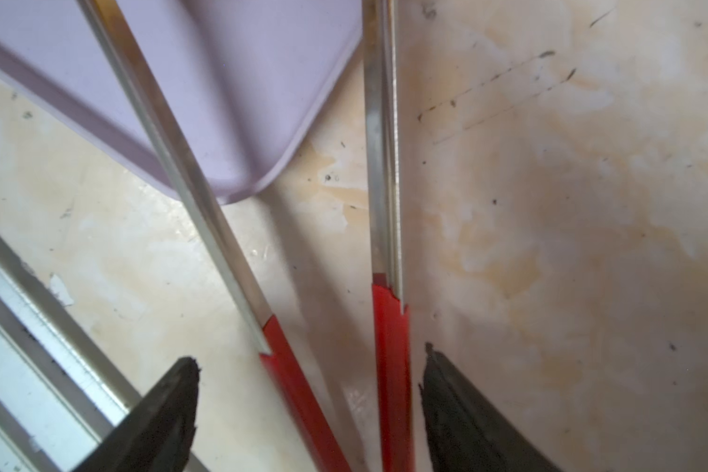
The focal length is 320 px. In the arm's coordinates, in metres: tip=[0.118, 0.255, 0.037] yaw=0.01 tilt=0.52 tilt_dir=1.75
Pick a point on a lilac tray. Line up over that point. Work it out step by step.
Lilac tray: at (249, 46)
Going straight down, the gripper lands at: (313, 343)
Offset right in the image ≈ -0.024 m
Offset up in the image ≈ 0.106 m
Image right, in the arm's axes = (cos(yaw), sin(yaw)) = (cos(0.01), sin(0.01)) = (1.000, 0.010)
Image up, in the arm's axes = (-sin(yaw), cos(yaw)) = (-0.010, 1.000)
Move = offset right × image right + offset up × image up = -0.024 × (1.000, 0.010) + 0.106 × (-0.010, 1.000) = (-0.025, 0.106) m
Goal = tip + move = (0.118, 0.255) + (-0.025, 0.106) = (0.093, 0.361) m
Length of the move = √((-0.025)² + 0.106²) = 0.109 m
Lined up before the move (within 0.02 m)? 0.109 ≥ 0.02, so no
